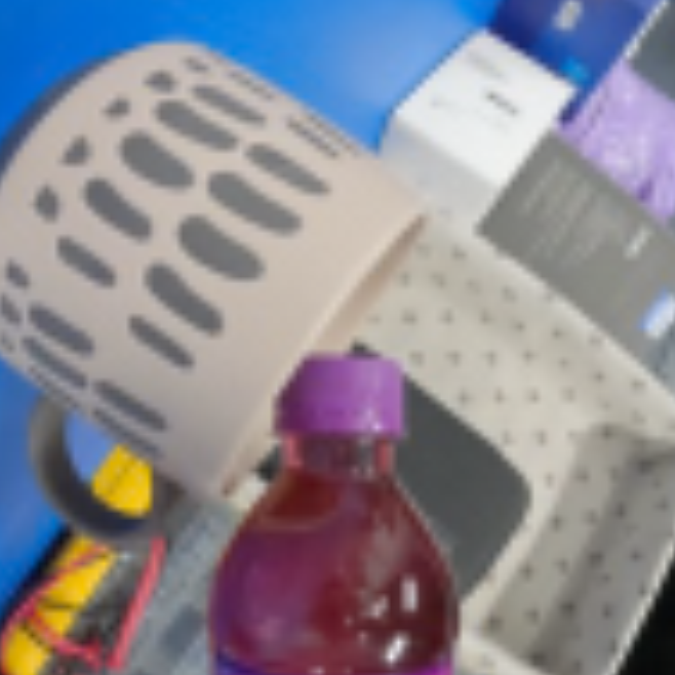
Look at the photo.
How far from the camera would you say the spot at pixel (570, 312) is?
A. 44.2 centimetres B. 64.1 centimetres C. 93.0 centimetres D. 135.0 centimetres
A
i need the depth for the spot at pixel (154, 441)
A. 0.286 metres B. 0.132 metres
B
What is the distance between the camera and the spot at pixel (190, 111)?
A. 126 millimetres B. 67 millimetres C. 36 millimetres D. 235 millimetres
A
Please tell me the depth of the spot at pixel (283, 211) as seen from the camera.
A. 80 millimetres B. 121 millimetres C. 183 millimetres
B
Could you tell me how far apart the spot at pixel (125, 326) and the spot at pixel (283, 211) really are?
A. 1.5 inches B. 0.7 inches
A
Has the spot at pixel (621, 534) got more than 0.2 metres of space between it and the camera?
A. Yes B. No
A
